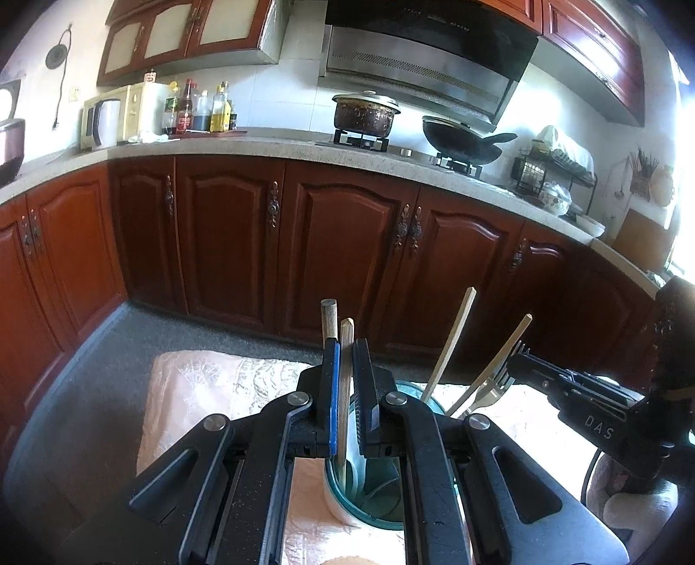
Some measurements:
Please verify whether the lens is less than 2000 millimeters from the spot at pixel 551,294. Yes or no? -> Yes
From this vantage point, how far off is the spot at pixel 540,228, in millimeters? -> 756 millimeters
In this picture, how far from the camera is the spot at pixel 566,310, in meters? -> 0.848 meters
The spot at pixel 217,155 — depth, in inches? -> 27.6 inches
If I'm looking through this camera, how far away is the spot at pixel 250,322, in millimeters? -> 1031 millimeters
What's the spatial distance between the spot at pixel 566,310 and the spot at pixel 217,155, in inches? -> 57.0 inches
